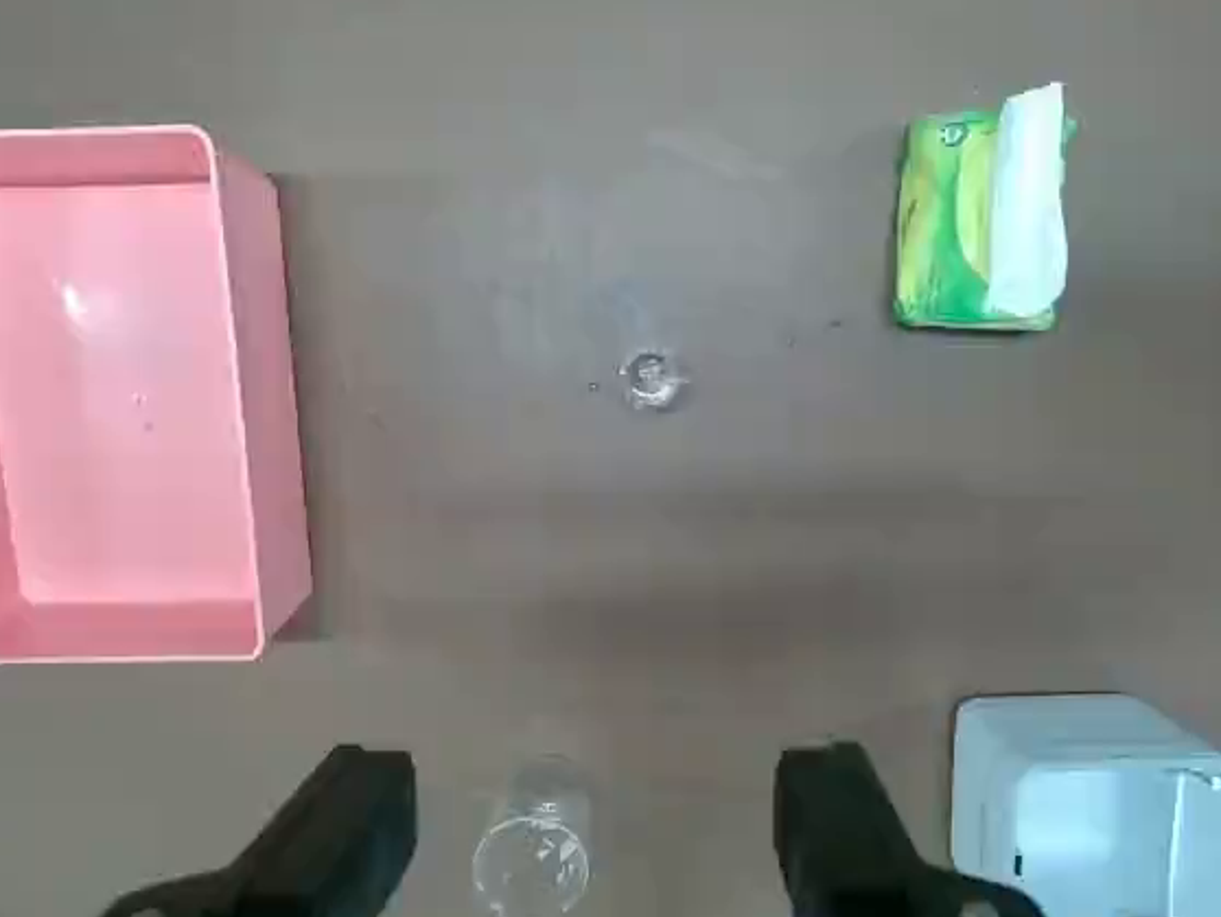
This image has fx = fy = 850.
Does the tissue pack measure less than 130 mm in width? Return JSON.
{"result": true}
The tissue pack is where the pink tray @ (130, 519) has to end up. Which way does it move, left or right? Return JSON.
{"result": "right"}
Does the pink tray @ (130, 519) need to move down or up in the image so that it reaches the tissue pack? Return JSON.
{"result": "up"}
